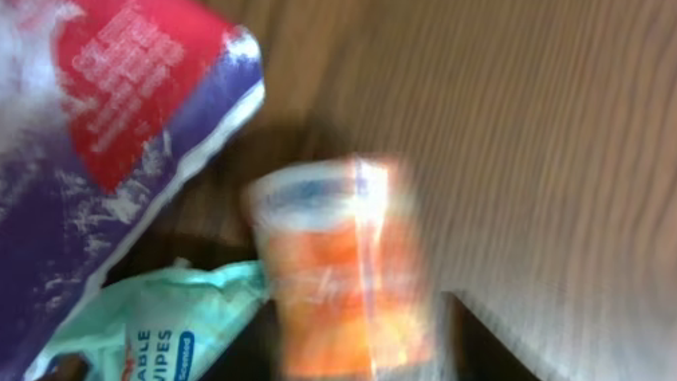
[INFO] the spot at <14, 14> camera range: 0.118 m
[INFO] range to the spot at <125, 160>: 0.123 m
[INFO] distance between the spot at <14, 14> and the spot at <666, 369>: 0.291 m
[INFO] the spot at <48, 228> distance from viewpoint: 0.119 m
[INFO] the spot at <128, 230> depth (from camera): 0.128 m
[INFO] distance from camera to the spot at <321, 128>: 0.186 m
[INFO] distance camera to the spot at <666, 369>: 0.203 m
